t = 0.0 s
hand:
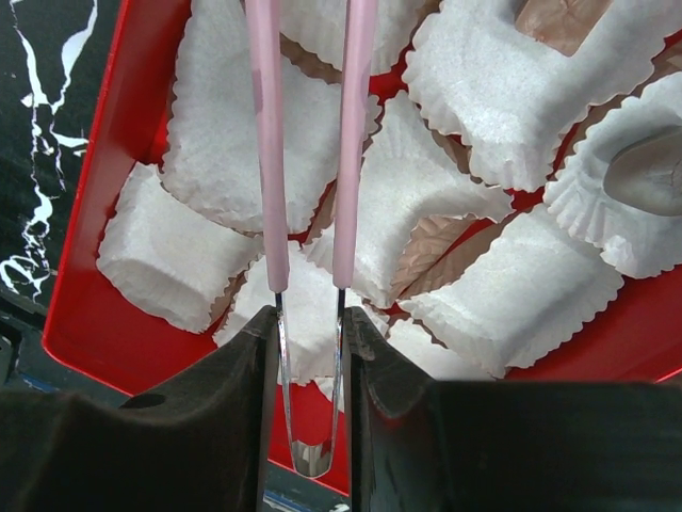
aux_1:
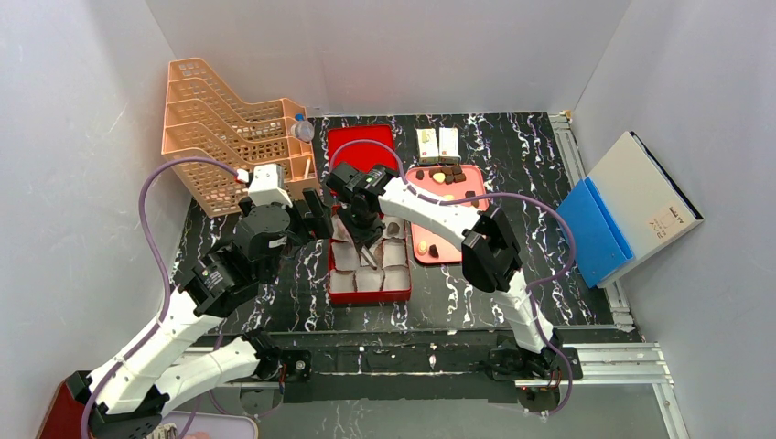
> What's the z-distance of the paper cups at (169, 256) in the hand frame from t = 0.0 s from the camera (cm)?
23.5cm.
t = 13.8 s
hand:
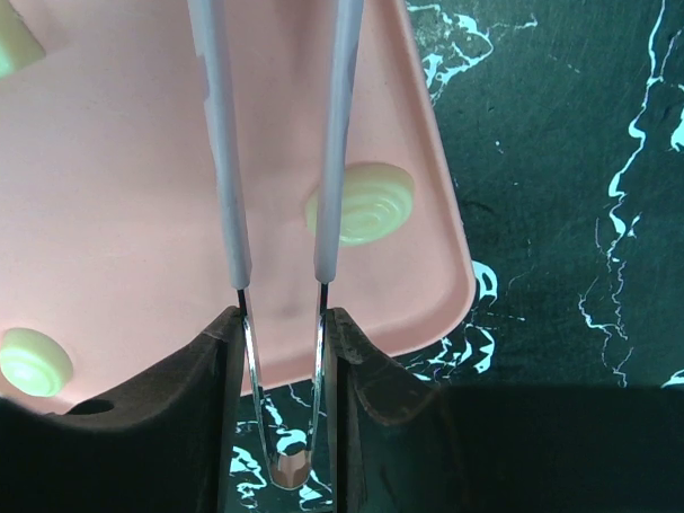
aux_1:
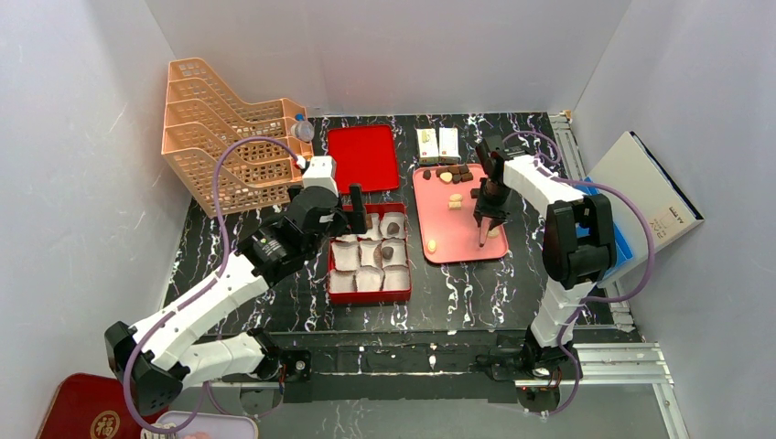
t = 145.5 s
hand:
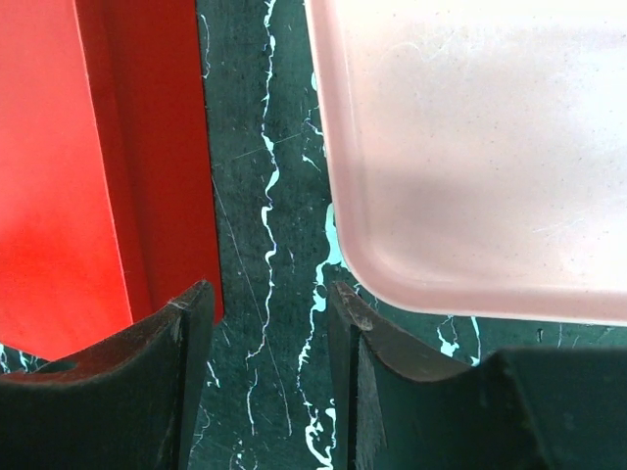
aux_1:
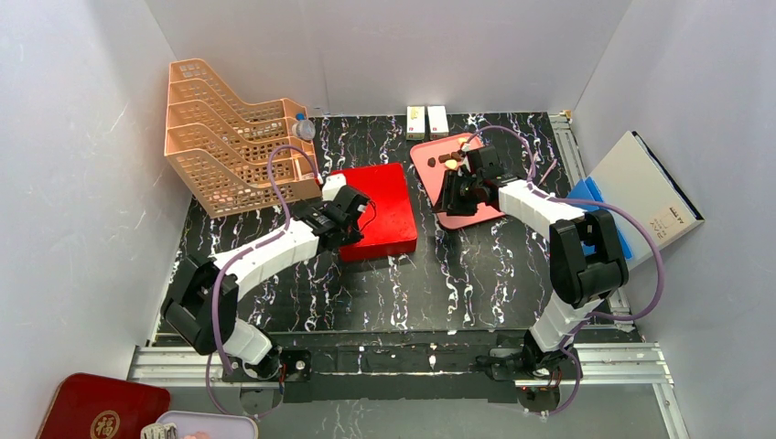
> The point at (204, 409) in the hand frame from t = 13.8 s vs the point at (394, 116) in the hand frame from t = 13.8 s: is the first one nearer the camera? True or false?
True.
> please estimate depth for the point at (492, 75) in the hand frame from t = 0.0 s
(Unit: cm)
15.6cm.
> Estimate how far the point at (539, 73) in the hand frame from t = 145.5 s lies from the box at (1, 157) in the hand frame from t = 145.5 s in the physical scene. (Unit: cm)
22.4cm.
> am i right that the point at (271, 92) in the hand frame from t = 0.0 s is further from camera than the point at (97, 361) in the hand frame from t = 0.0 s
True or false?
False.
